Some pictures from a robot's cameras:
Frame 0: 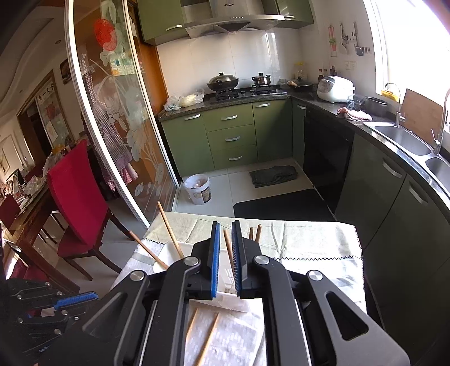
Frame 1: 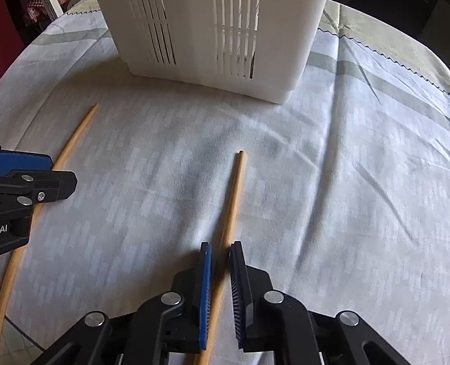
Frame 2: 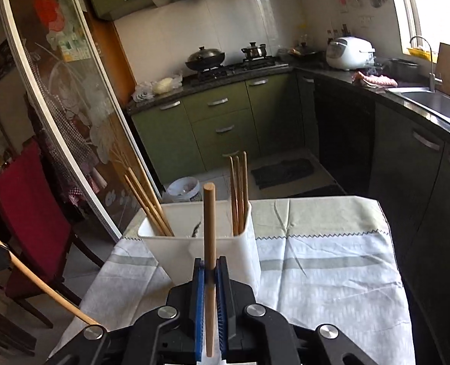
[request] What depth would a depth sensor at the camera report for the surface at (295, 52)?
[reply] Maybe 60.2 inches.
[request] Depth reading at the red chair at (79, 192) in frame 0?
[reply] Maybe 30.8 inches.
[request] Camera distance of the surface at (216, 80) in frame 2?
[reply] Somewhere near 62.4 inches.
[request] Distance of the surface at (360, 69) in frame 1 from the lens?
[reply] Maybe 7.3 inches.
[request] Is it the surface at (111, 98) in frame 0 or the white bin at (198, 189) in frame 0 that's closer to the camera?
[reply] It looks like the surface at (111, 98) in frame 0 is nearer.
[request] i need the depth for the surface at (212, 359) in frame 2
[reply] Looks like 10.3 inches.
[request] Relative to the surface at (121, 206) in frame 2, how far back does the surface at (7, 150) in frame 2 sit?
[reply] Close to 30.8 inches.
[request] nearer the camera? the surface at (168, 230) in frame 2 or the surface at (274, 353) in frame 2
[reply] The surface at (274, 353) in frame 2 is nearer the lens.
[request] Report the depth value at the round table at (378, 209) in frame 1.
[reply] Roughly 5.4 inches from the viewpoint.
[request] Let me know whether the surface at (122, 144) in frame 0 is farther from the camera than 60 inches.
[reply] no
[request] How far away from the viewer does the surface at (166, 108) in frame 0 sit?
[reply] Its depth is about 63.3 inches.
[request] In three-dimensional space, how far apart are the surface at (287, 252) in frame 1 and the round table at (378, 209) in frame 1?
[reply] About 2.7 inches.
